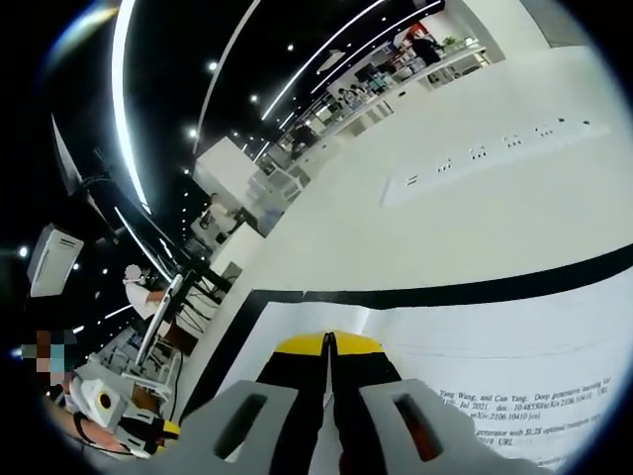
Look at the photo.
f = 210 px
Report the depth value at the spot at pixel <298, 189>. Around 305.4cm.
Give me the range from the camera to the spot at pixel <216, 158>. Around 388.9cm.
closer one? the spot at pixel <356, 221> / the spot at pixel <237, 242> The spot at pixel <356, 221>.
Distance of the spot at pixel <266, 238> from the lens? Around 57.8cm.
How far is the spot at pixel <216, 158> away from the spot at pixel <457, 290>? Around 488.1cm.
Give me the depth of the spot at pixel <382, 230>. Around 19.1cm.
